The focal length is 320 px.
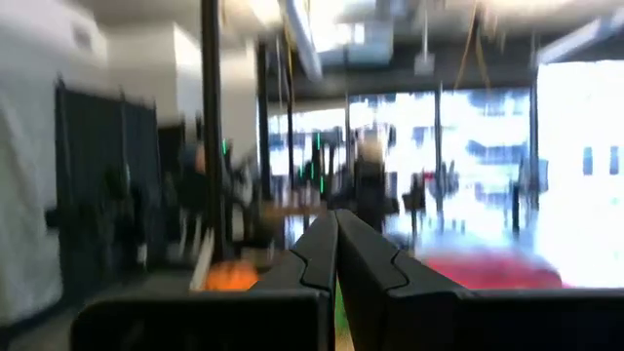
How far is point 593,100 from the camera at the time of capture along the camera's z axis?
4.222 metres

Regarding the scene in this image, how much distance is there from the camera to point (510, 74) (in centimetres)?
447.4

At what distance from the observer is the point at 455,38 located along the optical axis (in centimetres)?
449.3

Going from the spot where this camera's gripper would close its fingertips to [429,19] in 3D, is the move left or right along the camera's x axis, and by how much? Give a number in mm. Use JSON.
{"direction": "right", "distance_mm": 1539}

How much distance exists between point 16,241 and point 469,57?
17.523 ft

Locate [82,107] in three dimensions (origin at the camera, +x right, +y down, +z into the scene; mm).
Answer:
(-1880, -541, 2605)

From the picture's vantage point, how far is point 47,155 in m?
2.392

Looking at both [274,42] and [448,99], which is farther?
[448,99]

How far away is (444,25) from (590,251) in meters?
3.113

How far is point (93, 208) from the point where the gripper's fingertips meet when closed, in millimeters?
863

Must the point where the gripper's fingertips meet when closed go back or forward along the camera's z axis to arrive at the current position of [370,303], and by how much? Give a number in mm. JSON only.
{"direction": "back", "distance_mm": 42}

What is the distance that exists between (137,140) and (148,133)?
0.550 ft

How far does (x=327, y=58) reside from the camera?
15.239 feet

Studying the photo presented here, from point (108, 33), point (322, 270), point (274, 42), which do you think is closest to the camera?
point (322, 270)

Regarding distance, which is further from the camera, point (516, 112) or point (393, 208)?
point (516, 112)

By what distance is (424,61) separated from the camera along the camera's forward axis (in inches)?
180.48

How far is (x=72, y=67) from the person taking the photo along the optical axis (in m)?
2.777

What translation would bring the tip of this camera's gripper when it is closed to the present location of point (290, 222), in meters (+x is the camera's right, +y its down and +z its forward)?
(-0.124, 0.272, 1.750)

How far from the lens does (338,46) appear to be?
437.9cm

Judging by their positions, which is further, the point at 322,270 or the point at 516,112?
the point at 516,112

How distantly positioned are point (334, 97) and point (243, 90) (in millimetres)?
1423

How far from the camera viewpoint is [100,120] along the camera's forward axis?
273.9 centimetres

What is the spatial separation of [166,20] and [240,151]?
1.635 metres

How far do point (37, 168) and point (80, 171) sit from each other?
26.8cm

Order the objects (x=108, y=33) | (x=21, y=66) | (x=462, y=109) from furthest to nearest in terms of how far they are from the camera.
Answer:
(x=462, y=109)
(x=108, y=33)
(x=21, y=66)

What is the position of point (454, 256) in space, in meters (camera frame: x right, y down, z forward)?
(0.314, 0.181, 0.682)

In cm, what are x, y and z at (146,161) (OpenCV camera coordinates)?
(-164.0, -11.8, 318.7)
